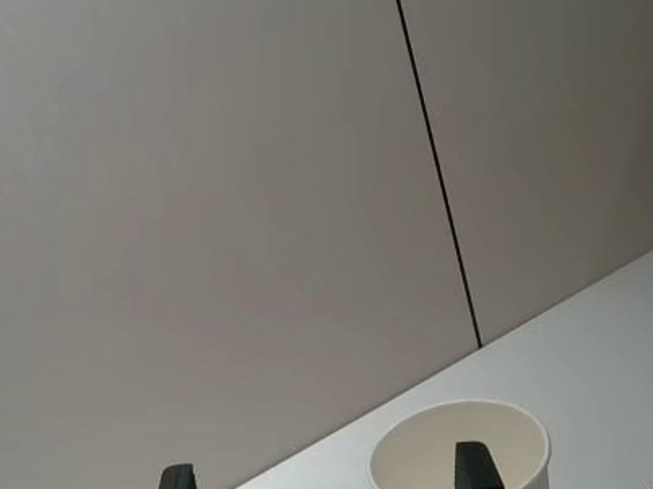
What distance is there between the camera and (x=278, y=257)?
517 millimetres

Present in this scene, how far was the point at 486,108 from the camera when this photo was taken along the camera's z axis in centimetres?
59.9

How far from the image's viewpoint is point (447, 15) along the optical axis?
22.26 inches

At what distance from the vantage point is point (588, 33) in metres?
0.64

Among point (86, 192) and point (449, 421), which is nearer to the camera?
point (449, 421)

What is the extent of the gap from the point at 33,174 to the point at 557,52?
0.49 metres

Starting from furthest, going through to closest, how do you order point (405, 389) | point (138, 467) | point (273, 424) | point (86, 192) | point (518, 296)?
1. point (518, 296)
2. point (405, 389)
3. point (273, 424)
4. point (138, 467)
5. point (86, 192)

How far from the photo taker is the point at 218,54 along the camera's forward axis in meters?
0.47

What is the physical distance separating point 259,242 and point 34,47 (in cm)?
21.0

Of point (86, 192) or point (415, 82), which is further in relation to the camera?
point (415, 82)

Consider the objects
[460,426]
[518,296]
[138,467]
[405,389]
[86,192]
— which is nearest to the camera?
[460,426]

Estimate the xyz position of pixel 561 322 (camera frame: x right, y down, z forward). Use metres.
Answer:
(0.230, 0.077, 0.633)

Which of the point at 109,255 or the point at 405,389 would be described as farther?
the point at 405,389

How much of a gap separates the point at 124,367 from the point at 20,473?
0.333 ft

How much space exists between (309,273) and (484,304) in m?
0.20

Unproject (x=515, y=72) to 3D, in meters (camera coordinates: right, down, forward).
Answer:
(0.176, -0.161, 0.609)

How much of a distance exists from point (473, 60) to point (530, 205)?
0.15m

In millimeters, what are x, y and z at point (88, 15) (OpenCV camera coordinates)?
(-160, -154, 428)

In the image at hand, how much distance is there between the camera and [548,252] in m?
0.66

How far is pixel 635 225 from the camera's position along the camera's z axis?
71.4 cm

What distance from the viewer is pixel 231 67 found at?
481 mm

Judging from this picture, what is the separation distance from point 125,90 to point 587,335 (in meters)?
0.45

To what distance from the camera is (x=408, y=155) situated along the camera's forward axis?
1.855 ft
